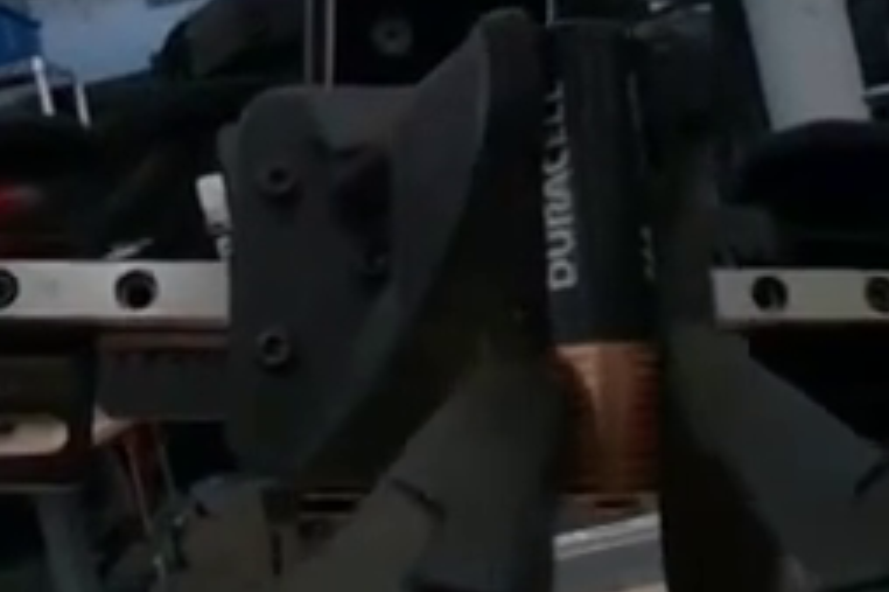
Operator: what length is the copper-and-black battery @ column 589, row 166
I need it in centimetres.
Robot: about 4.4 cm
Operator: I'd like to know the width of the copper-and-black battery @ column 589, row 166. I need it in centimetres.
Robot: about 1.0 cm
